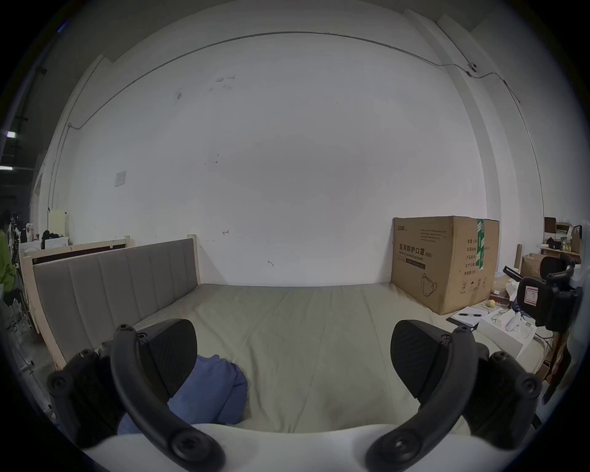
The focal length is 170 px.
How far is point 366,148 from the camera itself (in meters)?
1.17

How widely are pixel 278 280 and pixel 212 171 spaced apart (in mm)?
972

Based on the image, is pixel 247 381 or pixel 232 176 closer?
pixel 247 381

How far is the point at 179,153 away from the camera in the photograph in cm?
117.7

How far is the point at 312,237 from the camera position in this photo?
121.4 cm

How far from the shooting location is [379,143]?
3.803 feet

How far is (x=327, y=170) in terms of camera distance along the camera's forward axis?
118.1 cm

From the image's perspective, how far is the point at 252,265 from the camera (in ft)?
4.04

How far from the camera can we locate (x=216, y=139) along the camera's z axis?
1170mm

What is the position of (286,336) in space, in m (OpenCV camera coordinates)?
(-0.036, 0.392, 0.611)

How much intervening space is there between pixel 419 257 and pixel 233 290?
1216 millimetres

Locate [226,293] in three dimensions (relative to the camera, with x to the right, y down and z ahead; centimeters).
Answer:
(-45.0, 37.4, 104.8)

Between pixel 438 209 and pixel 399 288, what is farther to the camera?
pixel 438 209

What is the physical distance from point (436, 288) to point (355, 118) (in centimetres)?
132.8

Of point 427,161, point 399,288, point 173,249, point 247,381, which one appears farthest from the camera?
point 427,161

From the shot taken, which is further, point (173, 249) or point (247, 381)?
point (173, 249)

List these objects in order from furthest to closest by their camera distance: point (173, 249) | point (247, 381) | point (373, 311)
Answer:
point (173, 249), point (373, 311), point (247, 381)

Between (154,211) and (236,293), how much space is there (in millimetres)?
1059

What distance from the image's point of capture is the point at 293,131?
1163 millimetres

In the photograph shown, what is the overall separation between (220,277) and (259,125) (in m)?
1.22

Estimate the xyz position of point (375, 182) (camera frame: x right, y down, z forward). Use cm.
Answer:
(60.4, -41.0, 118.2)

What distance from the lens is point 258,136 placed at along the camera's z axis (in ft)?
3.83

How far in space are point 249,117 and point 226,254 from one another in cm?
109.4
